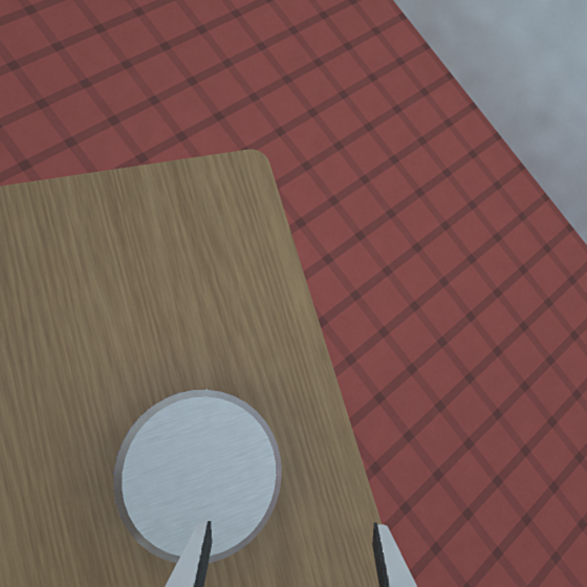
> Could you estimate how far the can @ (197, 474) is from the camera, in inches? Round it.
11
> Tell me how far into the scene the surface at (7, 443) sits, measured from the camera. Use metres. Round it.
0.28
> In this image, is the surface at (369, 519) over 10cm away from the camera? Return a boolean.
True
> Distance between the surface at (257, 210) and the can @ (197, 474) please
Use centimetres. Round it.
17
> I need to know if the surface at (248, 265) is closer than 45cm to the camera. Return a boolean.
True
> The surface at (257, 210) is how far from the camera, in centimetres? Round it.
35
